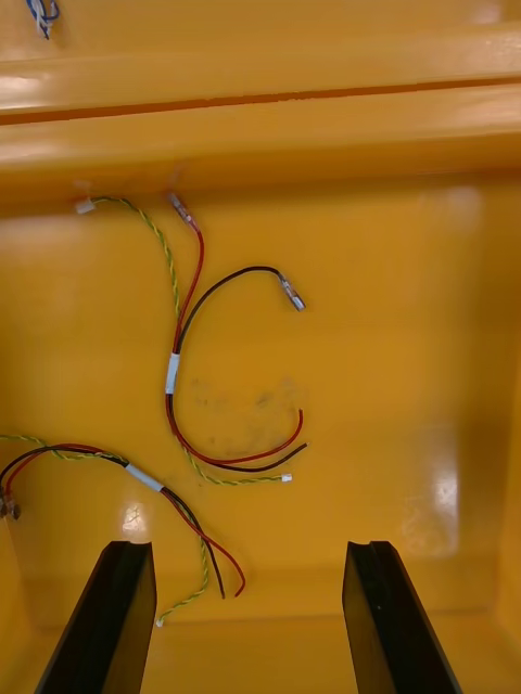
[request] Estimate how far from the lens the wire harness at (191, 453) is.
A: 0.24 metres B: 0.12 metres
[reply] A
